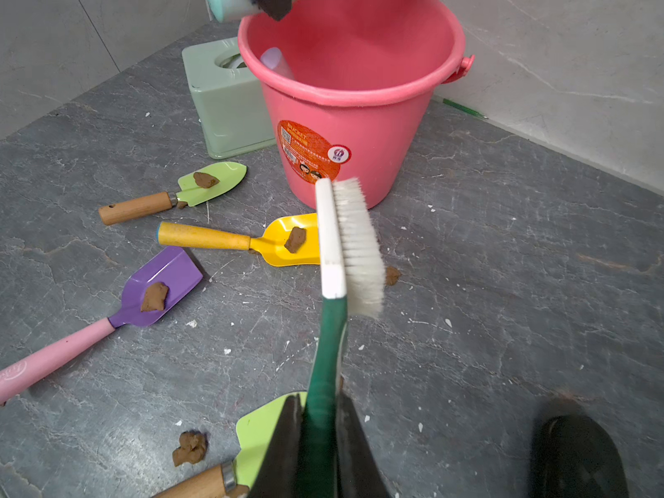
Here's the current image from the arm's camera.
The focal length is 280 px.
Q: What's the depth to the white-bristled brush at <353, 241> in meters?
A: 0.133 m
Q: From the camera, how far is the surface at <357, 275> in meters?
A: 0.121 m
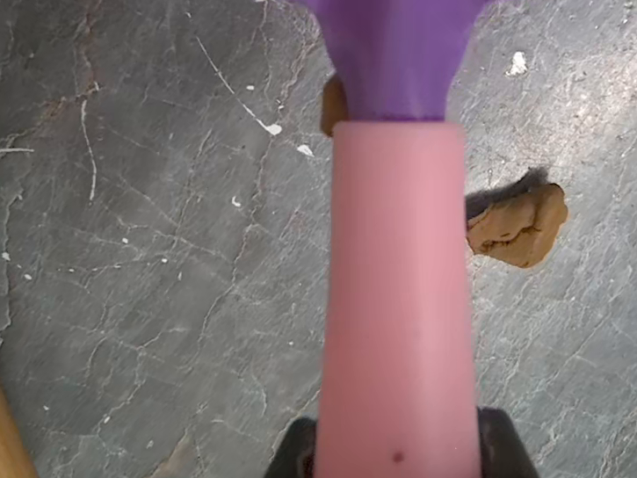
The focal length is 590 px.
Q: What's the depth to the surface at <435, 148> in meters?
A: 0.070 m
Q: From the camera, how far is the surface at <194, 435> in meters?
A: 0.254 m
